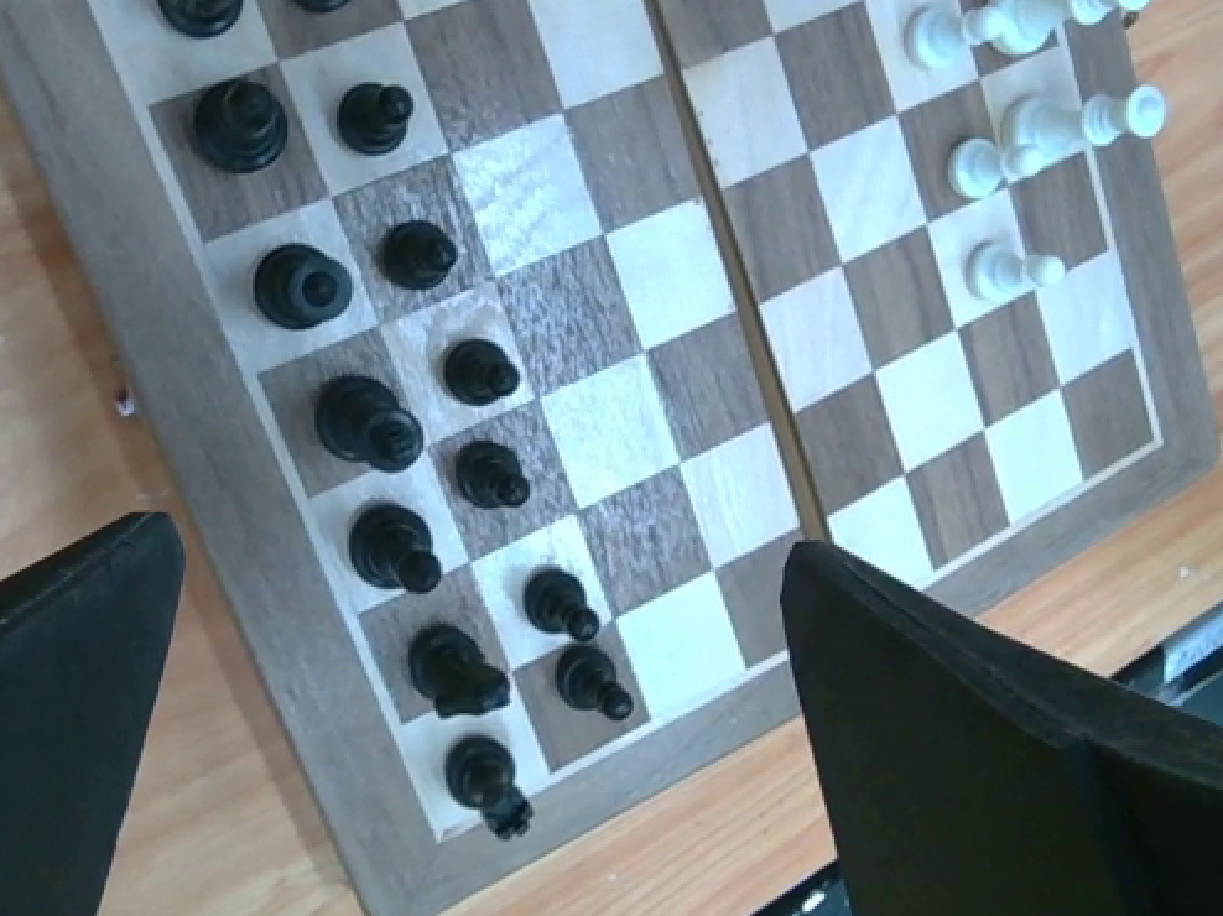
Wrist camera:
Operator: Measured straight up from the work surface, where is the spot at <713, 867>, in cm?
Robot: 0.0
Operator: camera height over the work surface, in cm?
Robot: 26.7
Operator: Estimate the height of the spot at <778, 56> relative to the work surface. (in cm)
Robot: 2.7
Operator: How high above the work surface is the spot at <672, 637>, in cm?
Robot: 2.6
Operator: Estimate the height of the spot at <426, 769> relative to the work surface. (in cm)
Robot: 2.5
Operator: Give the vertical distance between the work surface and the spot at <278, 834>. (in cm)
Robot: 0.0
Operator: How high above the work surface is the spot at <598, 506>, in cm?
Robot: 2.6
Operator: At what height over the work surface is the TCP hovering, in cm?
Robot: 12.8
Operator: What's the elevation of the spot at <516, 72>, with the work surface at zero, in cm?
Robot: 2.7
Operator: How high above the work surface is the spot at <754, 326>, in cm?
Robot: 2.6
